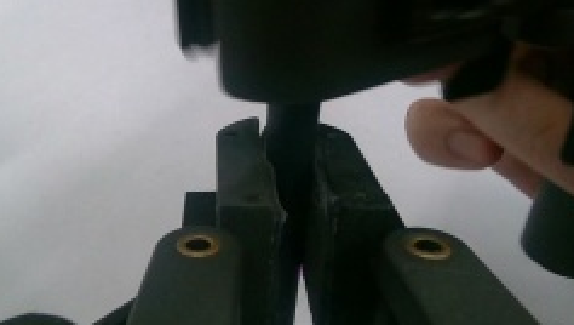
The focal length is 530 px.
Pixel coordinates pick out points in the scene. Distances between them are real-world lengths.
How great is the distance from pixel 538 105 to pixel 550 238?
5.0 cm

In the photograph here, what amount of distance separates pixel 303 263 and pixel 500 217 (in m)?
0.213

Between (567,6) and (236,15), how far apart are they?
4.7 centimetres

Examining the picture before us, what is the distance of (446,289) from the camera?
0.068 metres

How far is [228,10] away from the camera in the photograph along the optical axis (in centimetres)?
6.3

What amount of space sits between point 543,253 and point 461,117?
0.156ft

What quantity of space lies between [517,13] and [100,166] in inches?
7.71

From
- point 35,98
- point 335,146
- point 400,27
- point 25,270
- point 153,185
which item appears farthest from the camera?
point 35,98

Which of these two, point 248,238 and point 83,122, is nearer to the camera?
point 248,238

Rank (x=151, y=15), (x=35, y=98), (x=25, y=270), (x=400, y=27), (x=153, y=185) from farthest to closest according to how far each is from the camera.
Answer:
(x=151, y=15)
(x=35, y=98)
(x=153, y=185)
(x=25, y=270)
(x=400, y=27)

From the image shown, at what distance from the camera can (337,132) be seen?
106 millimetres

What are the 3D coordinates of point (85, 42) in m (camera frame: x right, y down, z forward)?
(-0.122, -0.073, 0.306)

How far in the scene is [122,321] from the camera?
2.78 inches

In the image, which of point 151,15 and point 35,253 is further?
point 151,15

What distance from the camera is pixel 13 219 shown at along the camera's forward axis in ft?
0.642

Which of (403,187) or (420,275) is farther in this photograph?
(403,187)

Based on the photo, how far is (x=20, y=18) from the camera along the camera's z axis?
1.015 feet

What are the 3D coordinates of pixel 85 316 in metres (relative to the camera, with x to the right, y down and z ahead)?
(-0.069, 0.053, 0.175)

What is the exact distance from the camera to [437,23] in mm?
68

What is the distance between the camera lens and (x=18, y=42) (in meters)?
0.289

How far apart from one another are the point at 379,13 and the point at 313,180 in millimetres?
34

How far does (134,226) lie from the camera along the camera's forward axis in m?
0.211

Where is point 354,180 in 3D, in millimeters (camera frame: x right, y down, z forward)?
(11, 3, 87)
